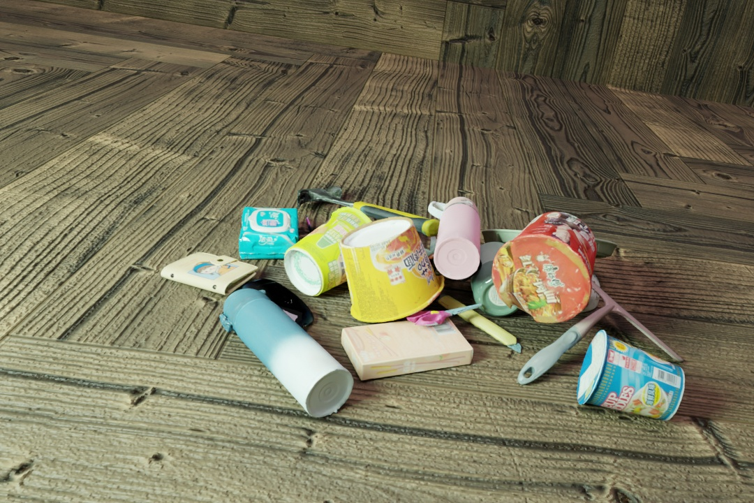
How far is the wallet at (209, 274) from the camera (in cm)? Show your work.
Opposite edges: (160, 275), (257, 267)
Actual span across the view: about 14.4 cm
Span in the image = sqrt((257 - 160)^2 + (275 - 267)^2) = 97 px
Focal length: about 640 px
Distance from the camera = focal length * actual span / span in the image = 640 * 14.4 / 97 = 95.0 cm
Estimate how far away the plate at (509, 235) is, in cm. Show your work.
Opposite edges: (482, 235), (615, 249)
Actual span across the view: about 22.8 cm
Span in the image = sqrt((615 - 482)^2 + (249 - 235)^2) = 134 px
Distance from the camera = focal length * actual span / span in the image = 640 * 22.8 / 134 = 108.9 cm
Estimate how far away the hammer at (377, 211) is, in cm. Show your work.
Opposite edges: (299, 191), (438, 226)
Actual span across the view: about 25.6 cm
Span in the image = sqrt((438 - 299)^2 + (226 - 191)^2) = 143 px
Distance from the camera = focal length * actual span / span in the image = 640 * 25.6 / 143 = 114.6 cm
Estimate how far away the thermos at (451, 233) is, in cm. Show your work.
Opposite edges: (454, 197), (462, 280)
Actual span across the view: about 12.6 cm
Span in the image = sqrt((462 - 454)^2 + (280 - 197)^2) = 83 px
Distance from the camera = focal length * actual span / span in the image = 640 * 12.6 / 83 = 97.2 cm
